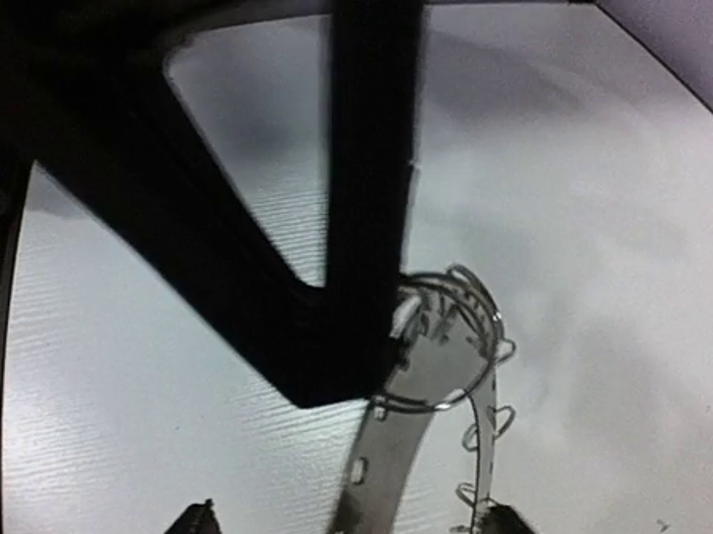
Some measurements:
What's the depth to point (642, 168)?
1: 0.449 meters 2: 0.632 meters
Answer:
1
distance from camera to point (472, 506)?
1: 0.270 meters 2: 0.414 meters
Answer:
1
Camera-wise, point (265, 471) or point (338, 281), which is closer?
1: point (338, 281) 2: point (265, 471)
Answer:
1
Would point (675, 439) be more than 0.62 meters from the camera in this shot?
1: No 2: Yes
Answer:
1
